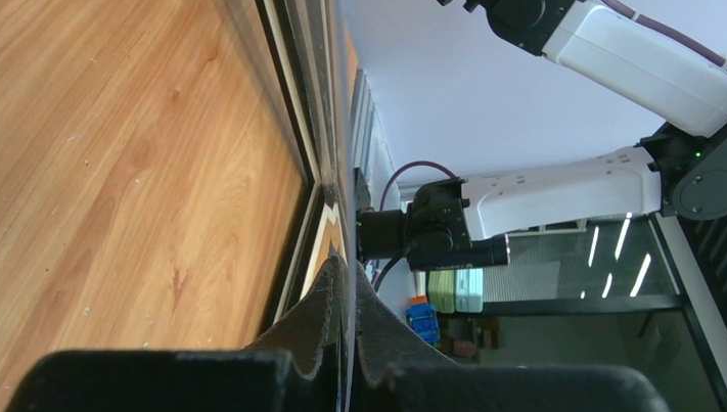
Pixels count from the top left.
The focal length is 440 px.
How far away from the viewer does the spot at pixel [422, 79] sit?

75.1 centimetres from the camera.

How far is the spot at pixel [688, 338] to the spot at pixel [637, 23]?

About 441.2 centimetres, straight-line.

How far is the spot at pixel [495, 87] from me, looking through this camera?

Close to 75.4 centimetres.

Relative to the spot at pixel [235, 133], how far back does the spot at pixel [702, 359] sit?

It's 306.8 centimetres farther away.

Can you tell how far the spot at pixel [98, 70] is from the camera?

The depth is 20.4 centimetres.

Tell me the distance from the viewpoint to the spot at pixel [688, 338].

Depth: 378.6 centimetres.

